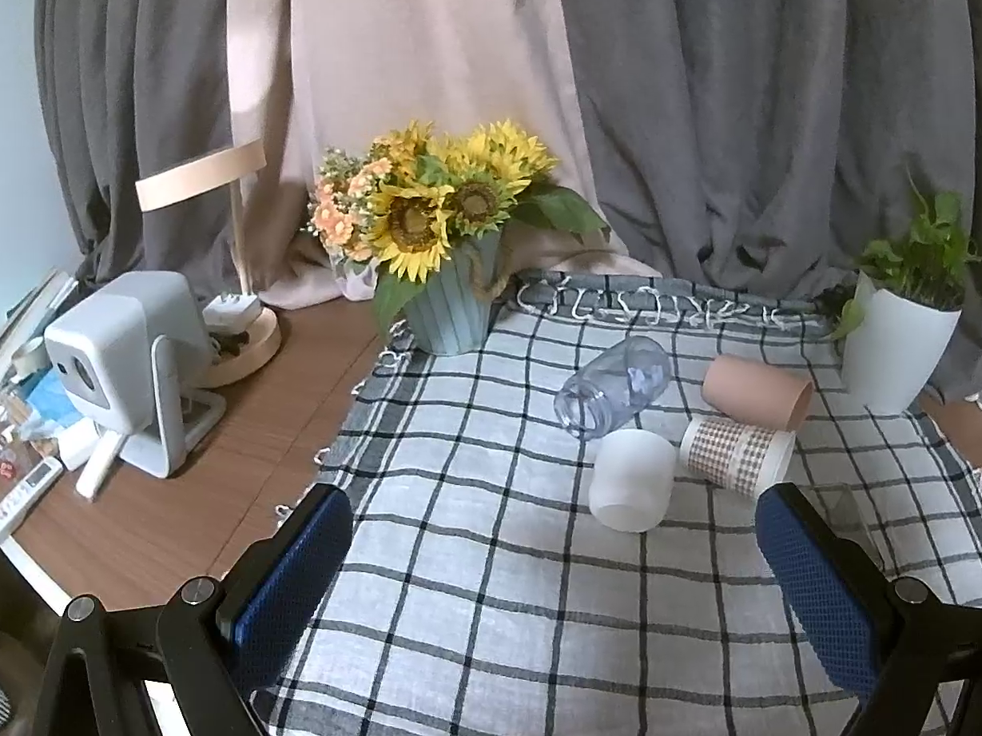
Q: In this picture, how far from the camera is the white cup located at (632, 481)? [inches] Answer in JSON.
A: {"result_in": 14.0}
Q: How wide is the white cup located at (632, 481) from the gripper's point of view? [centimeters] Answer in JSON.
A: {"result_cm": 6.3}
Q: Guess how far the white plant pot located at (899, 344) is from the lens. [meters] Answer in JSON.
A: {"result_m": 0.443}
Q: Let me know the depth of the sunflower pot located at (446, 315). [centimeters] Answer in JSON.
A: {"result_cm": 55.4}
